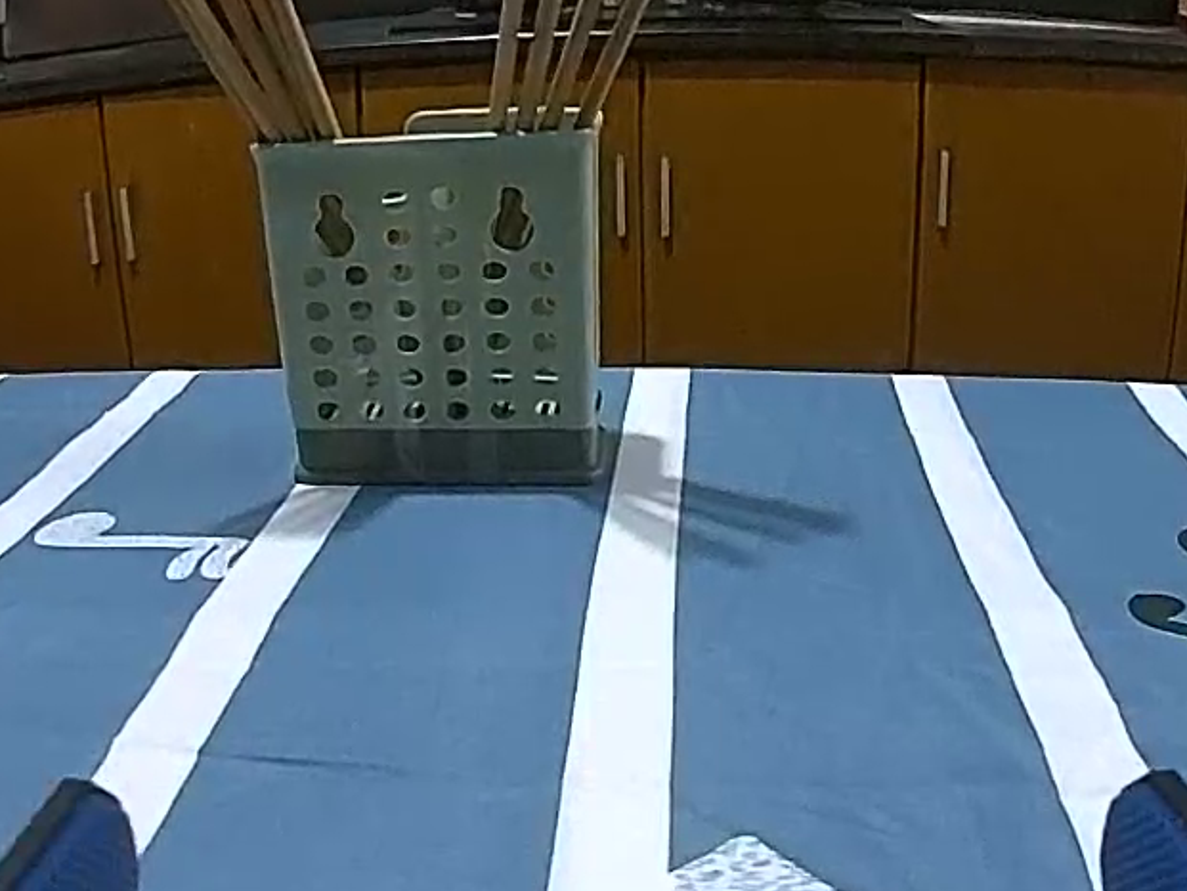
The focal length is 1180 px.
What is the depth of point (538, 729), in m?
0.326
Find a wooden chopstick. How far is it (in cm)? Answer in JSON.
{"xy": [580, 44], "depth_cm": 40.8}
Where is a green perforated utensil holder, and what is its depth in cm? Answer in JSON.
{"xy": [431, 268], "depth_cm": 44.6}
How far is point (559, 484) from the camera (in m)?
0.482
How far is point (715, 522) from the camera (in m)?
0.446
